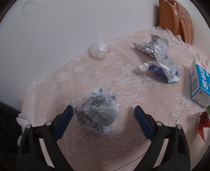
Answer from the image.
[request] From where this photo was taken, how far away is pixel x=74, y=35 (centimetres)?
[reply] 19.3 centimetres
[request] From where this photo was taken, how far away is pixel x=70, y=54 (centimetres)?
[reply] 22.9 centimetres
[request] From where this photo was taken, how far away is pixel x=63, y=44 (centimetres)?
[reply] 19.7 centimetres
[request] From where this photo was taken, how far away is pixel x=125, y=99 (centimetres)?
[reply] 13.3 centimetres
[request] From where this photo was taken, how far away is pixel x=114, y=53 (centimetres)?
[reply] 20.8 centimetres
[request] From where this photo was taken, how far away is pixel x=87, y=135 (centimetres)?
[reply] 11.1 centimetres
